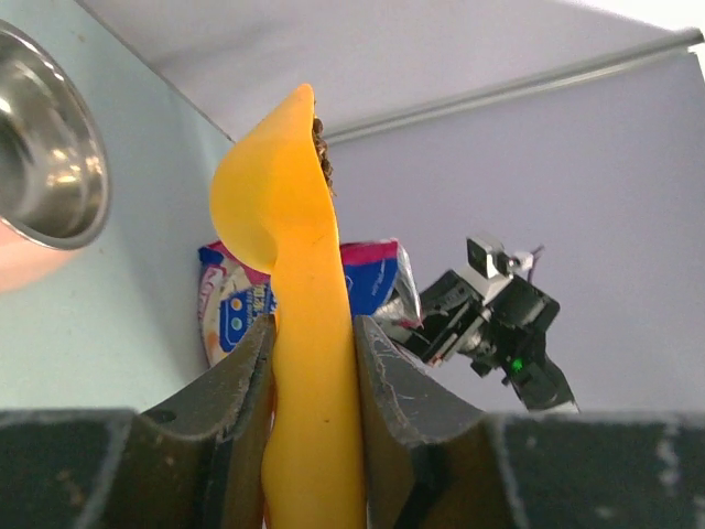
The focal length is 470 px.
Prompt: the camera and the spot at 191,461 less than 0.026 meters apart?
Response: no

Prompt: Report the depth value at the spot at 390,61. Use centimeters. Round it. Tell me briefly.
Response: The z-distance from the camera to the spot at 390,61 is 78 centimeters.

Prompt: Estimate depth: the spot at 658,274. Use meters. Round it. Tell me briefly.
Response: The spot at 658,274 lies at roughly 0.97 meters from the camera.

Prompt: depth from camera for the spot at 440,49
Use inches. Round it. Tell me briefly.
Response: From the lens, the spot at 440,49 is about 31 inches away.

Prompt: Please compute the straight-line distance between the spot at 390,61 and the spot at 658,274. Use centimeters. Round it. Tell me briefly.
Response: Between the spot at 390,61 and the spot at 658,274, the distance is 68 centimeters.

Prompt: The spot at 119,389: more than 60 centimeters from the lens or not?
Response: no

